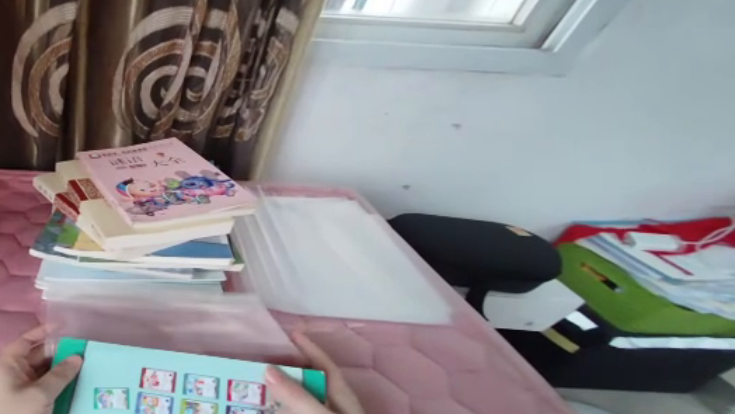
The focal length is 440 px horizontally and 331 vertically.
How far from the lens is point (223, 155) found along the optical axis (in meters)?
0.773

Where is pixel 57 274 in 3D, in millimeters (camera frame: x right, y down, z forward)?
(-305, 106, 412)

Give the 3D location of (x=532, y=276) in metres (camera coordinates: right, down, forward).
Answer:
(0.278, 0.180, 1.186)

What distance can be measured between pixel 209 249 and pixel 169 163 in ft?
0.525

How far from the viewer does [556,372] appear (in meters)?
1.953

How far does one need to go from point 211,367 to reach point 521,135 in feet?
3.456

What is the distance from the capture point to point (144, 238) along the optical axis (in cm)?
40.7

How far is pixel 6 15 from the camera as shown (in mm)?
482

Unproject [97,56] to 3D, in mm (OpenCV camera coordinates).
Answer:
(-360, -310, 581)

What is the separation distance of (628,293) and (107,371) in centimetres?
141.0

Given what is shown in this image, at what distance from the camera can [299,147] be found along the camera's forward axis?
102.2 centimetres

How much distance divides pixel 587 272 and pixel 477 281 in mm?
501

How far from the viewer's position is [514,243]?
1.182m

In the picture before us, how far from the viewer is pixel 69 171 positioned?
470 millimetres

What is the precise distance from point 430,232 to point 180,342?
74.8 centimetres

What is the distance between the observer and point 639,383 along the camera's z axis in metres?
2.186

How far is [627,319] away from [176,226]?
1336 millimetres

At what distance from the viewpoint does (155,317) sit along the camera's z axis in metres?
0.432
